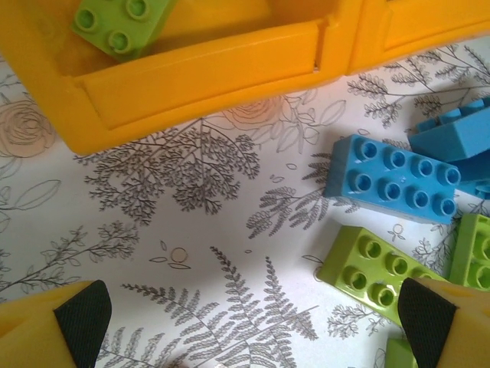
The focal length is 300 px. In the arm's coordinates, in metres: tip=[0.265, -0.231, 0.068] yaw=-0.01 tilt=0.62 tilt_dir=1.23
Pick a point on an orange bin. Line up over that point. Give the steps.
Orange bin: at (191, 84)
Spot straight below the gripper: (228, 268)
Error right in the picture ≈ -0.020 m
Error up in the picture ≈ 0.074 m
Picture right, in the arm's axes = (cos(yaw), sin(yaw)) = (cos(-0.01), sin(-0.01)) = (1.000, -0.010)
Picture up, in the arm's axes = (-sin(yaw), cos(yaw)) = (0.010, 1.000)
Move = error right × picture right + error up × picture up = -0.020 × (1.000, -0.010) + 0.074 × (0.010, 1.000) = (-0.019, 0.074) m
New position = tip + move = (0.265, -0.231) + (-0.019, 0.074) = (0.246, -0.157) m
Length of the move = √((-0.019)² + 0.074²) = 0.076 m
Lined up already (within 0.02 m)? 0.076 ≥ 0.02, so no
